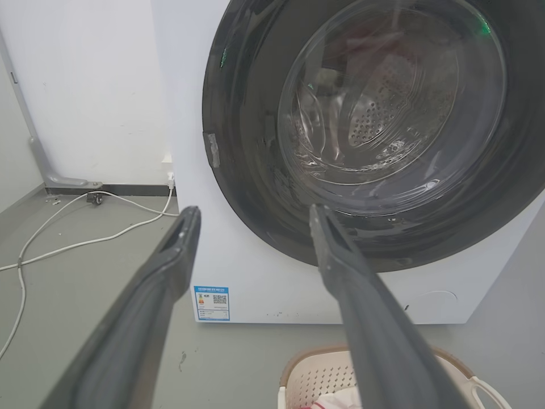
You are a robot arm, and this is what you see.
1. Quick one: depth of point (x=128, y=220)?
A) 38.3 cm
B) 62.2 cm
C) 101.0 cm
C)
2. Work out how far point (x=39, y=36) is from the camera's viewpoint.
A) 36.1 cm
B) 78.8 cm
B)
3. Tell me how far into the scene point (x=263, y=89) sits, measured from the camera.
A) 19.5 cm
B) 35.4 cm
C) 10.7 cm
B)
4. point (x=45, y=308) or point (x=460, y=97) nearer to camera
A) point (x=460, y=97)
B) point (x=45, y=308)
A)
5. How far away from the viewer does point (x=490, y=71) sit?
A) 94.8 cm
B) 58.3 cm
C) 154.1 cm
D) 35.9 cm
D)
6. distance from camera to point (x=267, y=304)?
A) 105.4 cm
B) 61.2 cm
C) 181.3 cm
B)
